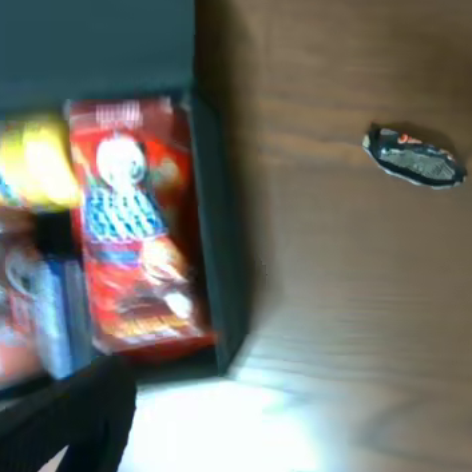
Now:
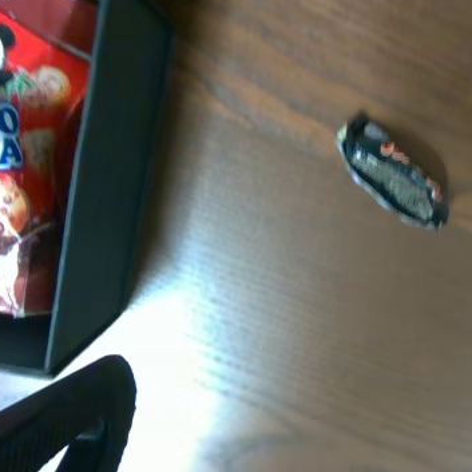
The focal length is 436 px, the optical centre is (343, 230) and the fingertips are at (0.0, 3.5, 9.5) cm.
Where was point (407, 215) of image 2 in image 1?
[436, 184]
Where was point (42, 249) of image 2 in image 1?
[197, 287]
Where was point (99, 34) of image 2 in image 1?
[192, 132]
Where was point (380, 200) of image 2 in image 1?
[412, 180]
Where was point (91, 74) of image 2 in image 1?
[195, 158]
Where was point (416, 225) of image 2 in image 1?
[446, 187]
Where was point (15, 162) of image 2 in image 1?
[167, 229]
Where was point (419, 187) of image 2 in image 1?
[437, 157]
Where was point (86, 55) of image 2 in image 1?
[185, 148]
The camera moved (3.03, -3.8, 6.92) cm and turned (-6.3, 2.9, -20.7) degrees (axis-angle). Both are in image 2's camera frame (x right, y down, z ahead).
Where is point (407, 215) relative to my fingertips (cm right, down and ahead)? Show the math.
Match in image 1: (436, 184)
Lens distortion: small
With the camera's turn undone = (436, 184) rotated by (6.3, -2.9, 20.7) degrees = (434, 169)
Shift in y = 169 − 215 = -46 px
Pixels from centre = 169 − 230 = -61 px
Depth = (focal length × move down − pixels from centre × move ahead) / shift = (436 × (-3.8) − (-61) × 6.92) / (-46) = (-1656.8 − (-422.12)) / (-46) = -1234.68 / (-46) = 26.8 cm
Right of the camera = (x − centre x) × depth / focal length = (407 − 343) × 26.8 / 436 = 3.9 cm
Down from the camera = (y − centre y) × depth / focal length = (215 − 230) × 26.8 / 436 = -0.9 cm
Offset = (right, down, depth) − fingertips = (3.9, -0.9, 26.8) − (0.0, 3.5, 9.5) = (3.9, -4.4, 17.3) cm
Between the fingers? no
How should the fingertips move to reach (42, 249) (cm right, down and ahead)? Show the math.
Match in image 1: (197, 287)
Lens distortion: small
With the camera's turn undone = (197, 287) rotated by (6.3, -2.9, 20.7) degrees = (170, 180)
Shift in x = 170 − 42 = 128 px
Pixels from centre = 170 − 343 = -173 px
Depth = (focal length × move right − pixels from centre × move ahead) / shift = (436 × 3.03 − (-173) × 6.92) / 128 = (1321.08 − (-1197.16)) / 128 = 2518.24 / 128 = 19.7 cm
Right of the camera ≈ -13.8 cm
Down from the camera ≈ 0.9 cm
Offset = (right, down, depth) − fingertips = (-13.8, 0.9, 19.7) − (0.0, 3.5, 9.5) = (-13.8, -2.6, 10.2) cm
Between the fingers? no
